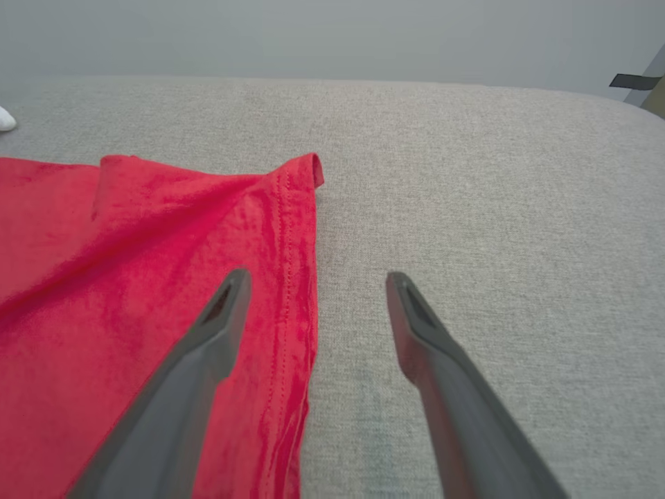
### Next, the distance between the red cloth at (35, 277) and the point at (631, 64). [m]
0.716 metres

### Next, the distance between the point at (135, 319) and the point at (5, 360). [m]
0.061 metres

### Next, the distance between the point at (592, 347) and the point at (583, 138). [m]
0.190 metres

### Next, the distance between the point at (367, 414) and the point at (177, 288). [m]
0.101 metres

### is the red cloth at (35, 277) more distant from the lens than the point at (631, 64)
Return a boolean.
false

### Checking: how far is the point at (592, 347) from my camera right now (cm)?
16.5 centimetres

